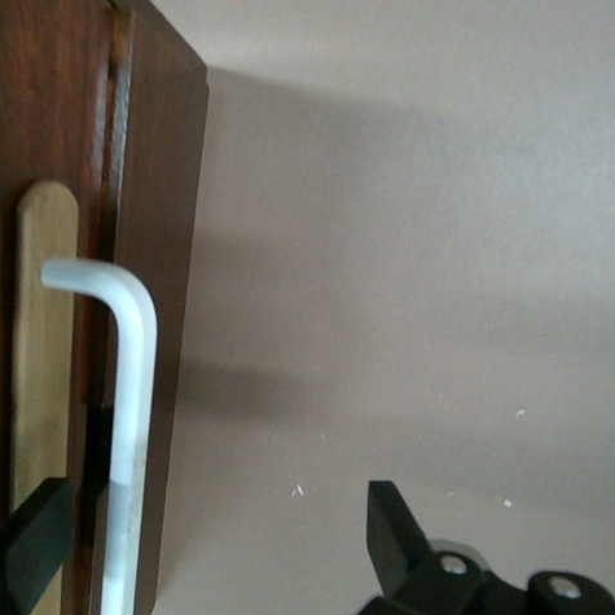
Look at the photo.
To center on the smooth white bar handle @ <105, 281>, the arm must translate left.
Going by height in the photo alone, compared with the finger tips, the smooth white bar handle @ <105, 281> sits higher.
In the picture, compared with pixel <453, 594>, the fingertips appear higher.
